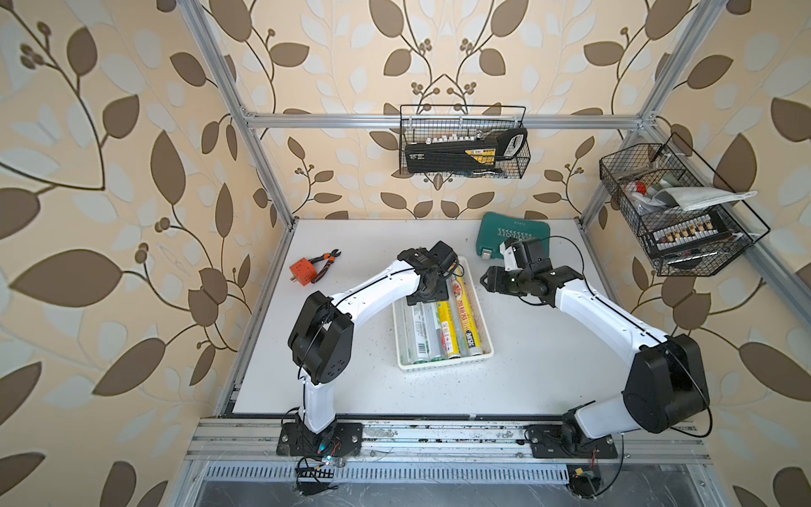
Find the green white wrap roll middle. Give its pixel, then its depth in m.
(406, 339), 0.872 m
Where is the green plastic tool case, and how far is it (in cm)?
(493, 230), 115.5 cm
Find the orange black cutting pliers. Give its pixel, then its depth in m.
(330, 257), 1.102 m
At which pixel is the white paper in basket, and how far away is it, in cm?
(689, 199), 64.5 cm
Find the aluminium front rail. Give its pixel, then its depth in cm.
(210, 441), 76.3 cm
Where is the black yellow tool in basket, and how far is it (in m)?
(482, 151), 0.823 m
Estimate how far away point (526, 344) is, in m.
0.914
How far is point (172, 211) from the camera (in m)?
0.694
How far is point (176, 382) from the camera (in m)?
0.712
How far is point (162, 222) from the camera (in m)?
0.667
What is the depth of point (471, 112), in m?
0.924
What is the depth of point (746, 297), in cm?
65.5
